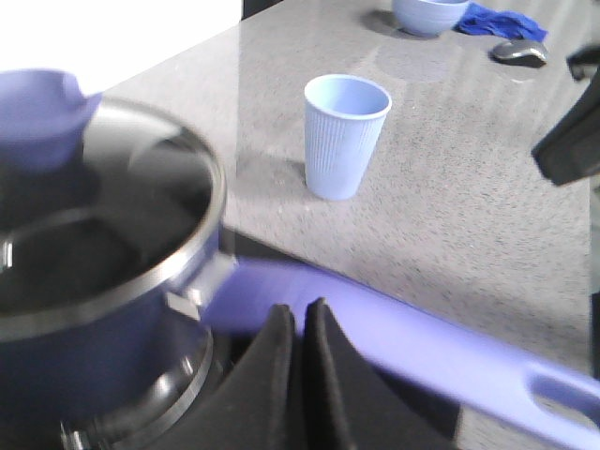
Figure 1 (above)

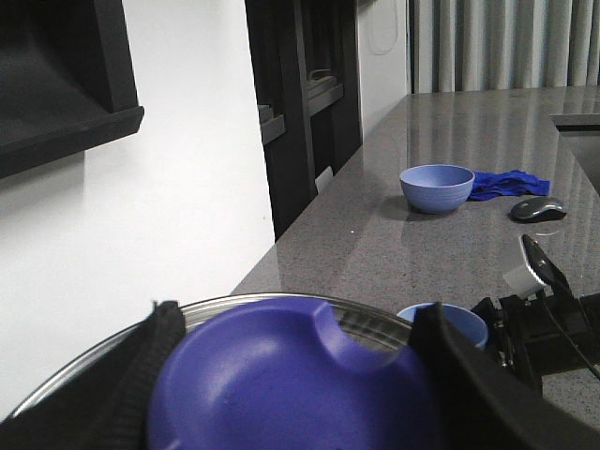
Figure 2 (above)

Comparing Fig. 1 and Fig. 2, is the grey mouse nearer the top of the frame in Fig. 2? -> no
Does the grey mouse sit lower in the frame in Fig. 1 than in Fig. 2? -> no
